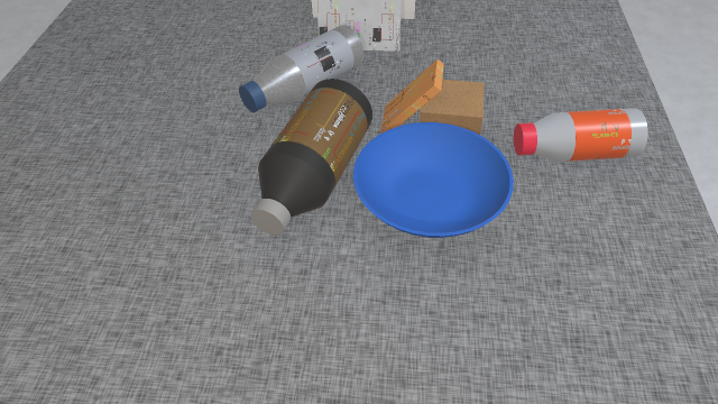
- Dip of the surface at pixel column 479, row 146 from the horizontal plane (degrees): 57 degrees
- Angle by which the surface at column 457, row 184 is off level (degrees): 1 degree
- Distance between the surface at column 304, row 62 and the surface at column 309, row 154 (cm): 16.2 cm
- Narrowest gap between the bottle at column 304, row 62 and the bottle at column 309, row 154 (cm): 3.2 cm
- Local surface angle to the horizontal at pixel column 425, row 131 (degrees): 58 degrees
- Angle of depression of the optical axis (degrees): 48 degrees
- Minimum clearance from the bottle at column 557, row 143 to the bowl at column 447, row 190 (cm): 2.7 cm
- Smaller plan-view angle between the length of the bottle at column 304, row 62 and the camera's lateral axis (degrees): 42 degrees
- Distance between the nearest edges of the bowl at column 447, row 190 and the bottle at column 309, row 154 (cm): 0.7 cm
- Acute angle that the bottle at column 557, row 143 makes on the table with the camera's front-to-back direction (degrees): 88 degrees
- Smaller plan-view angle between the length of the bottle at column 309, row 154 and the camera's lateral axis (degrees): 69 degrees
